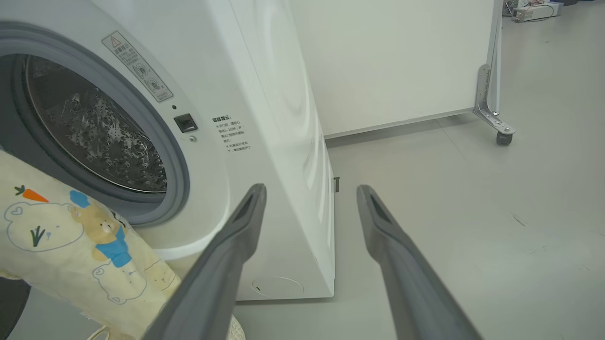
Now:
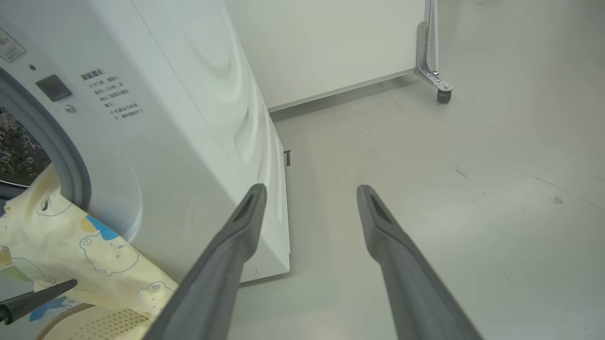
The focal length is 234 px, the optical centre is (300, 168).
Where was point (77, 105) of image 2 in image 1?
[199, 137]
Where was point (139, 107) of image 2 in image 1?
[248, 145]
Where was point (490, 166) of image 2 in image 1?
[554, 219]
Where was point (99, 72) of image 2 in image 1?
[226, 117]
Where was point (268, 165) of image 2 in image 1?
[322, 191]
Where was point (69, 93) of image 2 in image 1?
[195, 127]
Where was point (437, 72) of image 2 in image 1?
[497, 113]
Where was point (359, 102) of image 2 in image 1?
[412, 136]
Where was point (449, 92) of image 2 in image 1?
[510, 135]
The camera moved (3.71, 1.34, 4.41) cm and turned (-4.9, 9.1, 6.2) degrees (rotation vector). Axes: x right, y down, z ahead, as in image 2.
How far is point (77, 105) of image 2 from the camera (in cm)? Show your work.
Same point in image 1: (199, 137)
Lens distortion: too large to triangulate
Depth ≈ 20.7 cm
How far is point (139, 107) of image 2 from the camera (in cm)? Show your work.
Same point in image 1: (248, 145)
Lens distortion: small
Without the rotation = (248, 145) rotated by (4.9, -9.1, -6.2) degrees = (203, 131)
Parallax in x = 203 − 139 = 64 px
Pixels from centre = 203 − 300 = -97 px
Depth = (focal length × move right − pixels from centre × move ahead) ÷ parallax = (234 × 3.71 − (-97) × 4.41) ÷ 64 = (868.14 − (-427.77)) ÷ 64 = 1295.91 ÷ 64 = 20.2 cm
